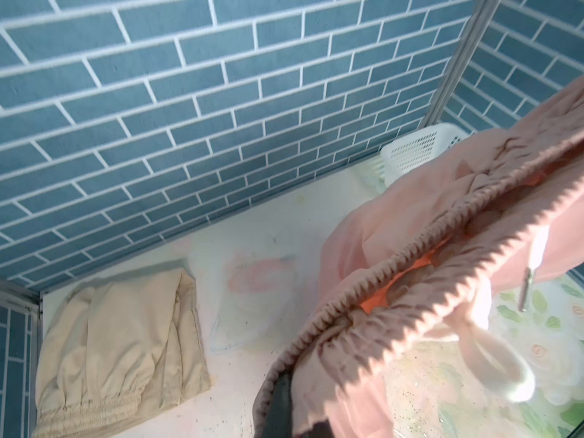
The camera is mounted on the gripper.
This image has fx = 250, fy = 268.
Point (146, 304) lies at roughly 49.0 cm from the camera.
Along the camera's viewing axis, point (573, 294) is 56.3 cm out.
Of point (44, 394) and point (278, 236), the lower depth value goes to point (44, 394).
